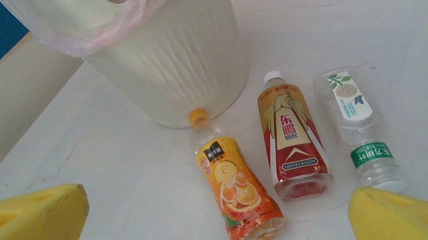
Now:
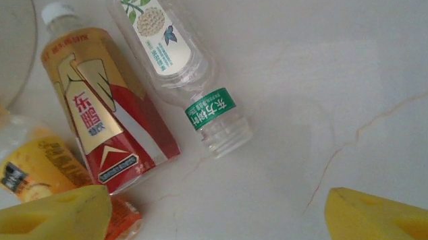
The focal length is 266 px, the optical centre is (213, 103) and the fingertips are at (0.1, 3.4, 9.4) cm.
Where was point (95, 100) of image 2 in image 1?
[296, 120]
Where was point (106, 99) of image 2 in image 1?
[303, 122]
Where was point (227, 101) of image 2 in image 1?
[389, 152]
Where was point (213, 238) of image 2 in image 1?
out of view
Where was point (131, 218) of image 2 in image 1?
[277, 213]
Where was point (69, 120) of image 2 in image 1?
[270, 128]
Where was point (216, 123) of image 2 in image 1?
[379, 161]
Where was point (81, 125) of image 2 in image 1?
[280, 131]
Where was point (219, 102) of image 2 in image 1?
[385, 149]
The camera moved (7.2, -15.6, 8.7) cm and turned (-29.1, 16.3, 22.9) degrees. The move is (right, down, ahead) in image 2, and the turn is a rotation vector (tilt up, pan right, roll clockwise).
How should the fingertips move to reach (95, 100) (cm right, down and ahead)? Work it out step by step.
In image 1: (296, 120)
Lens distortion: small
Corrected for the turn = (296, 120) rotated by (29.1, -16.3, -22.9) degrees = (195, -40)
Disparity in y = -40 - 100 = -140 px
Pixels from centre = -40 - 103 = -143 px
Depth = (focal length × move down - pixels from centre × move ahead) / disparity = (266 × (-15.6) - (-143) × 8.7) / (-140) = (-4149.6 - (-1244.1)) / (-140) = -2905.5 / (-140) = 20.8 cm
Right of the camera = (x - centre x) × depth / focal length = (95 - 213) × 20.8 / 266 = -9.2 cm
Down from the camera = (y - centre y) × depth / focal length = (100 - 103) × 20.8 / 266 = -0.2 cm
Offset = (right, down, depth) - fingertips = (-9.2, -0.2, 20.8) - (0.1, 3.4, 9.4) = (-9.3, -3.6, 11.4) cm
Between the fingers? no
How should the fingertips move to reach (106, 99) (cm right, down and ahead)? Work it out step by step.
In image 1: (303, 122)
Lens distortion: small
Corrected for the turn = (303, 122) rotated by (29.1, -16.3, -22.9) degrees = (202, -41)
Disparity in y = -41 - 99 = -140 px
Pixels from centre = -41 - 103 = -144 px
Depth = (focal length × move down - pixels from centre × move ahead) / disparity = (266 × (-15.6) - (-144) × 8.7) / (-140) = (-4149.6 - (-1252.8)) / (-140) = -2896.8 / (-140) = 20.7 cm
Right of the camera = (x - centre x) × depth / focal length = (106 - 213) × 20.7 / 266 = -8.3 cm
Down from the camera = (y - centre y) × depth / focal length = (99 - 103) × 20.7 / 266 = -0.3 cm
Offset = (right, down, depth) - fingertips = (-8.3, -0.3, 20.7) - (0.1, 3.4, 9.4) = (-8.4, -3.7, 11.3) cm
Between the fingers? no
